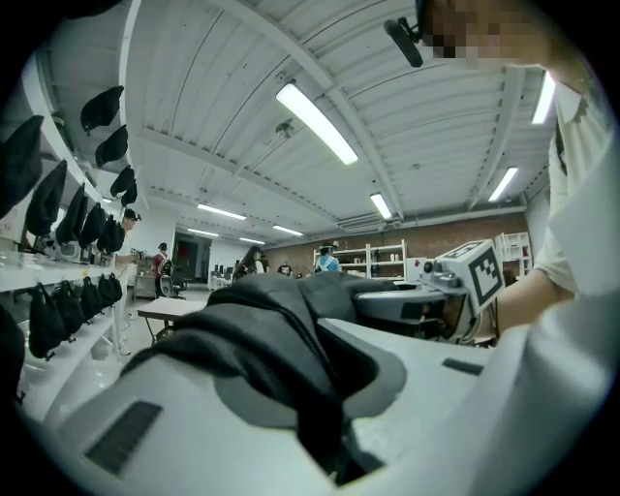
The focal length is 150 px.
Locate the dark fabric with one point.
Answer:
(282,339)

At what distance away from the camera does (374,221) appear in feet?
13.221

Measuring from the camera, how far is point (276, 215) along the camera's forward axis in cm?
438.7

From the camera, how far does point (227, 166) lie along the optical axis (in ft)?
6.702

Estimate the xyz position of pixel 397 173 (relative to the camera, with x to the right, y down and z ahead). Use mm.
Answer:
(1624, -1349, 2272)

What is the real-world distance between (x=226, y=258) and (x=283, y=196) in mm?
3257

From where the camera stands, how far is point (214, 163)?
1.880 m

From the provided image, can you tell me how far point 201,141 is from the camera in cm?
158.8

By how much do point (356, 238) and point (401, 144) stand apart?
10.405ft

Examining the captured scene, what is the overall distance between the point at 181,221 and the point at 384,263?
6.545 m

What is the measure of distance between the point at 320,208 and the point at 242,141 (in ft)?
8.410

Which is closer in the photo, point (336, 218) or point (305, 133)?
point (305, 133)

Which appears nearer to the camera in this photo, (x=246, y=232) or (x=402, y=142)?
(x=402, y=142)

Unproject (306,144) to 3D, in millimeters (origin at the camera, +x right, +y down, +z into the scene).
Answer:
(-35, -1474, 1843)

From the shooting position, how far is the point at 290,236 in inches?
204.71

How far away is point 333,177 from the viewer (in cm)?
260.3

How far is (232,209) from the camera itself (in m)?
3.941

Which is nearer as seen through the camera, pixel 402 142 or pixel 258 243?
pixel 402 142
